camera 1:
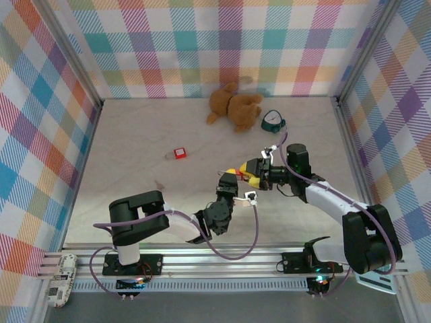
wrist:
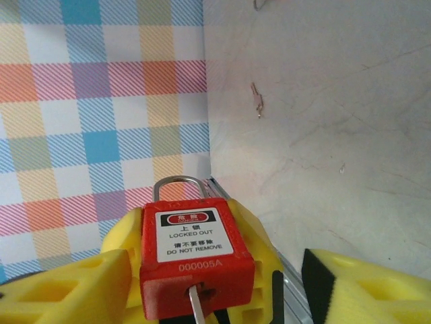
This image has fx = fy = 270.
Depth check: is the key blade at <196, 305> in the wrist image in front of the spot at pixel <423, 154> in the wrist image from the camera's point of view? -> yes
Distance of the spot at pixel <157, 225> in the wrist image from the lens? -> About 4.2 inches.
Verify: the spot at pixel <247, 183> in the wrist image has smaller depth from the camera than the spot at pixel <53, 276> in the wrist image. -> no
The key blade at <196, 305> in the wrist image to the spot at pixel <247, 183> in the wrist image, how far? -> Roughly 16.5 inches in a straight line.
